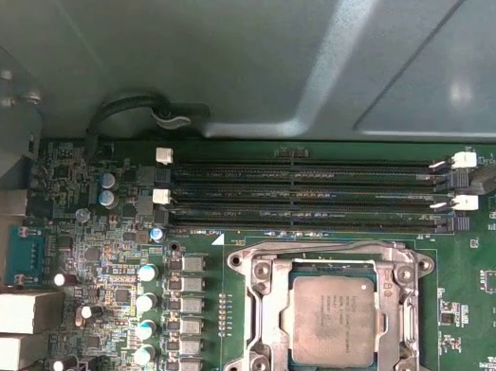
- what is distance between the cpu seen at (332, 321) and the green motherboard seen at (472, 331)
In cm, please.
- Around 7.1 cm
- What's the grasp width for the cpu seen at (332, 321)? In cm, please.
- Around 4.4 cm
